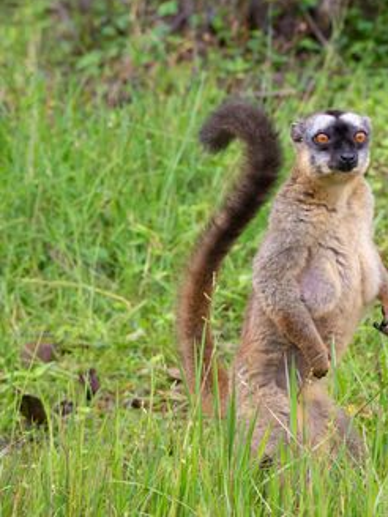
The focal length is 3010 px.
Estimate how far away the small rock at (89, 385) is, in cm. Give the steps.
Endpoints: (83, 370), (95, 395)
True size ≈ 11.6 cm
Size in pixels = √((95 − 83)² + (395 − 370)²) = 28 px
Distance = focal length × true size / size in pixels = 3010 × 11.6 / 28 = 1247.0 cm
